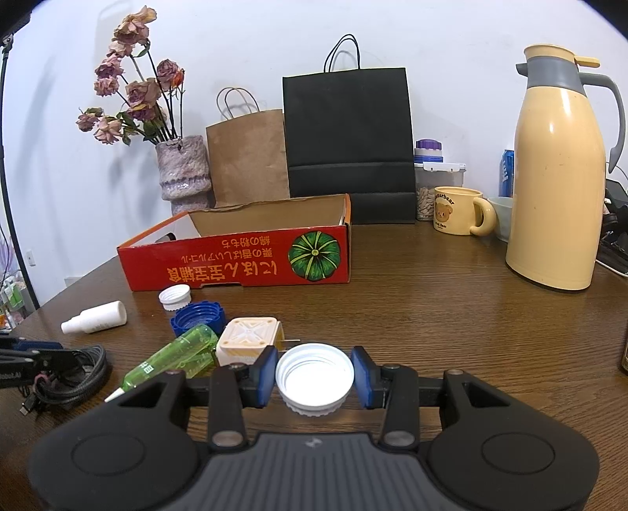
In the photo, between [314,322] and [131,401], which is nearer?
[131,401]

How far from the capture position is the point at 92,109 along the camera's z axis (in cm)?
49.7

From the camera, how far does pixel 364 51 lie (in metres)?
0.506

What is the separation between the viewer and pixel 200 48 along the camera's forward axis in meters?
0.538

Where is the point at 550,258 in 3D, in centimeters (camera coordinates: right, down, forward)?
(27.6, -3.1, 26.0)

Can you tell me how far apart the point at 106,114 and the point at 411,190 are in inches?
37.59

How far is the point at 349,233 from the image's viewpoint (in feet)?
1.018

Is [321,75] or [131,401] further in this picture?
[321,75]

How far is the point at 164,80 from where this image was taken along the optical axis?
430 millimetres

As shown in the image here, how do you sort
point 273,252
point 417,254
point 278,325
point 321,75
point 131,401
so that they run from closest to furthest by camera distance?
point 131,401 < point 278,325 < point 273,252 < point 417,254 < point 321,75

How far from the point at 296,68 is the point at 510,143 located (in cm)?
54.3

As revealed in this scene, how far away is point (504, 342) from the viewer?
0.688ft

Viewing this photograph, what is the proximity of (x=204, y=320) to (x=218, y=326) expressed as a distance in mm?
14

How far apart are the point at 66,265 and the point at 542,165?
5.135ft

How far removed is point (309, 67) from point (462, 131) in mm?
386

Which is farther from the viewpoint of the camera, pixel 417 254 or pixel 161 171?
pixel 161 171

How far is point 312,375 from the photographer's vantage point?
0.426ft

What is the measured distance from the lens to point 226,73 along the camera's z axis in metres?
0.569

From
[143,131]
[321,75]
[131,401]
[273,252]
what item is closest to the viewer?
[131,401]

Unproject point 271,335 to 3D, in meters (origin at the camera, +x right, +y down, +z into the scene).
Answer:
(-0.031, 0.036, 0.203)

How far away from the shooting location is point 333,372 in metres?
0.130

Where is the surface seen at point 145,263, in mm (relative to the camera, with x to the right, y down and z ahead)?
(-230, -28, 348)

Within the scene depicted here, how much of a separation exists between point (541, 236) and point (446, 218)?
0.715 ft
